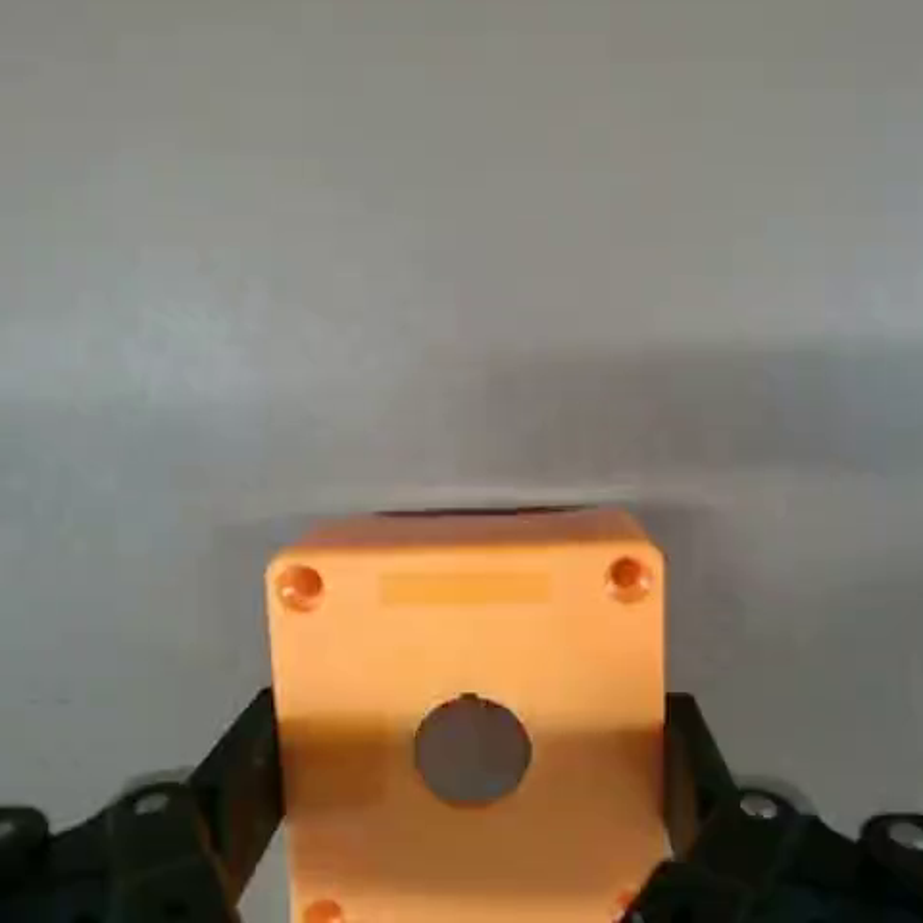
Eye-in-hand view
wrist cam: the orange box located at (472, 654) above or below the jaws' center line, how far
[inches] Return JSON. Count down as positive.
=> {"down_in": -0.8}
